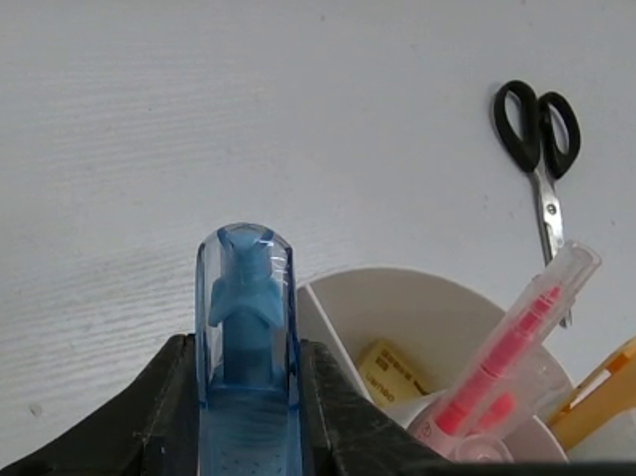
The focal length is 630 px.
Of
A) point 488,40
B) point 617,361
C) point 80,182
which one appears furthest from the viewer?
point 488,40

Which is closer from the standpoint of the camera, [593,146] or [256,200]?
[256,200]

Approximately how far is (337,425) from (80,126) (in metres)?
0.223

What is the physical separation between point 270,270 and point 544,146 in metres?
0.315

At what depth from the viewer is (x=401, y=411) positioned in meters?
0.152

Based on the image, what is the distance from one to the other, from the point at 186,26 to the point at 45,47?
7.2 cm

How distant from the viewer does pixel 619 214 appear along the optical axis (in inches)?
16.32

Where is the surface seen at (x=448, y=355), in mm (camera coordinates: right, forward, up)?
(46, 223, -42)

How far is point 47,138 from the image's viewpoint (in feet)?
0.857

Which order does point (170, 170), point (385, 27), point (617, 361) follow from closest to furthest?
point (617, 361), point (170, 170), point (385, 27)

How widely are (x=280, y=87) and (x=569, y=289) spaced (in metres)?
0.231

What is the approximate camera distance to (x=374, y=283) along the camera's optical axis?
196mm

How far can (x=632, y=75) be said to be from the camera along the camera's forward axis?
0.489m

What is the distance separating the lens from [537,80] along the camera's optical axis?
17.02 inches

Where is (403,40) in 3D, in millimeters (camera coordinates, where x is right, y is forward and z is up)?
(51, 389, 118)

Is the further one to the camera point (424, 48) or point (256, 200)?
point (424, 48)

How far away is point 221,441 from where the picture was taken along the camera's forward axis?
0.463 ft

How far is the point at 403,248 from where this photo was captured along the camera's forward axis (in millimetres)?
323

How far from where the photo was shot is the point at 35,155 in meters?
0.256

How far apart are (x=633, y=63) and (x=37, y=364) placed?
1.557 ft

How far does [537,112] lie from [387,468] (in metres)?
0.369

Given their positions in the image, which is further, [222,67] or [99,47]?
[222,67]

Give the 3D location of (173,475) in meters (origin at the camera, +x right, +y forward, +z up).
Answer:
(-0.022, 0.092, -0.036)
